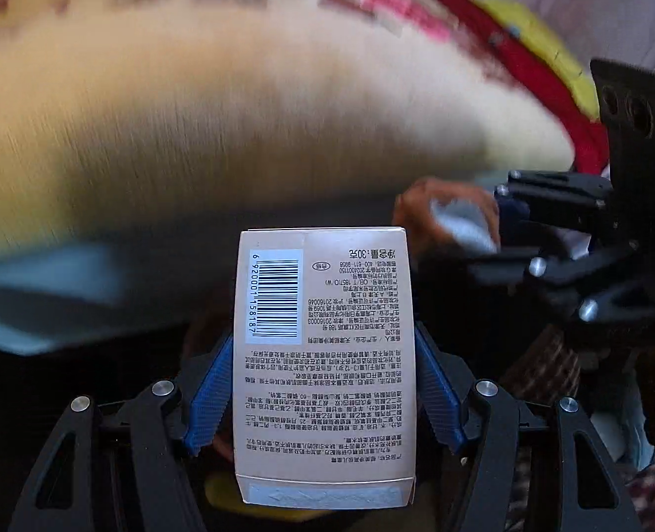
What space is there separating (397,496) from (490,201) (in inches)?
5.00

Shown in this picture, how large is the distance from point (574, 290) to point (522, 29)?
696mm

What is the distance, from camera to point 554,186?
0.133 m

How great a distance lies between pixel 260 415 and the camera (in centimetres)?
8.8

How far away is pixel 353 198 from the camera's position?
0.615 feet

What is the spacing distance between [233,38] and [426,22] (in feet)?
1.491

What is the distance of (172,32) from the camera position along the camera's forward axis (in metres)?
0.117

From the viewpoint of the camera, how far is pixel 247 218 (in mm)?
168

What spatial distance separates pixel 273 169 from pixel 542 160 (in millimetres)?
340

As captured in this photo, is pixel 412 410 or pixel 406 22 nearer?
pixel 412 410

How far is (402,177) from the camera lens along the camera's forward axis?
187 millimetres

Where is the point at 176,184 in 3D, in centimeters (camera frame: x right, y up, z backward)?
(-6.7, 3.6, -12.0)

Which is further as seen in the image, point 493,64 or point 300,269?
point 493,64

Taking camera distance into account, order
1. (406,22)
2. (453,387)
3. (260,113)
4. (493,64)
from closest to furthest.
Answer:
(453,387)
(260,113)
(406,22)
(493,64)

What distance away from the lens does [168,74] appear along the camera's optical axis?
0.103 m

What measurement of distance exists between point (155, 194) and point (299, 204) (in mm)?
81

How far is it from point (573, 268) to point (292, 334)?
10.4 centimetres

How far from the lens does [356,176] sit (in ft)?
0.556

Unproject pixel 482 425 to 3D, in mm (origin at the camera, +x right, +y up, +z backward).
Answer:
(40, -41, -63)

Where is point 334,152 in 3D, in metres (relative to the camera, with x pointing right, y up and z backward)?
(0.004, 0.060, -0.153)

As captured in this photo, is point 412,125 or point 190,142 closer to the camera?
point 190,142

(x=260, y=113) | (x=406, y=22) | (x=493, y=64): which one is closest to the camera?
(x=260, y=113)

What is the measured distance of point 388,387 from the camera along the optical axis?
0.302ft
